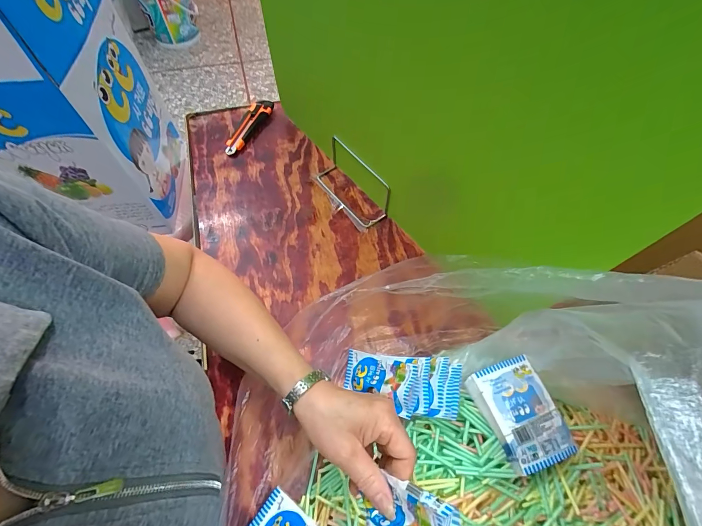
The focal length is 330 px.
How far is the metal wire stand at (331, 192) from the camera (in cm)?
56.7
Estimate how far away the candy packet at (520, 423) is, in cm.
36.4
